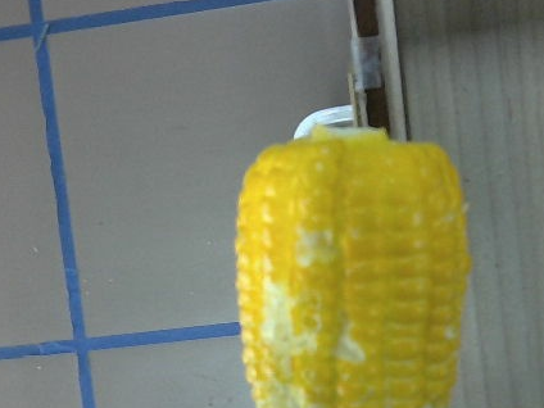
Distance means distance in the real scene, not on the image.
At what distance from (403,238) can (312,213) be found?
0.017 metres

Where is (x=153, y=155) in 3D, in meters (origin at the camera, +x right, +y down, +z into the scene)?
(-0.088, -0.036, 0.451)

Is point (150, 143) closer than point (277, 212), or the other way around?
point (277, 212)

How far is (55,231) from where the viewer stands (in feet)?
1.509

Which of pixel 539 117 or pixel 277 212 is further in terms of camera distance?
pixel 539 117

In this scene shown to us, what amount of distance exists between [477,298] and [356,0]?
17.0 centimetres

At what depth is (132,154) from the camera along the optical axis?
1.485 ft

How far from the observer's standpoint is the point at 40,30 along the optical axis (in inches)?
18.09

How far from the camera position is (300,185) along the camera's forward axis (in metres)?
0.111

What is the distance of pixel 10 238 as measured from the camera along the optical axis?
1.522ft

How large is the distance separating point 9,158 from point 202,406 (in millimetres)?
238

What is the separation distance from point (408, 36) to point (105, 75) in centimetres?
24.2

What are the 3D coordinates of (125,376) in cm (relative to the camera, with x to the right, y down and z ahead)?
(-11.3, 13.3, 45.6)

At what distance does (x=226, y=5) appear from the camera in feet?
1.452

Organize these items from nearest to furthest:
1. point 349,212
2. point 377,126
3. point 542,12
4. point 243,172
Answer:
point 349,212 → point 377,126 → point 542,12 → point 243,172

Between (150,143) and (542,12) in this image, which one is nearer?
(542,12)

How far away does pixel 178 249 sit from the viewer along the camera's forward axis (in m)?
0.450

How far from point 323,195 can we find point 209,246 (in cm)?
34.5

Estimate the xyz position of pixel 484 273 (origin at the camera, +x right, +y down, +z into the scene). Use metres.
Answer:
(0.114, 0.037, 0.313)

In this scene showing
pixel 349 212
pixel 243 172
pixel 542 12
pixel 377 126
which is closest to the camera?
pixel 349 212

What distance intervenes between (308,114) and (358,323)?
34.0 cm

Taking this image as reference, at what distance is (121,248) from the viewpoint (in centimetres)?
45.5

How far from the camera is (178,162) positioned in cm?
44.9
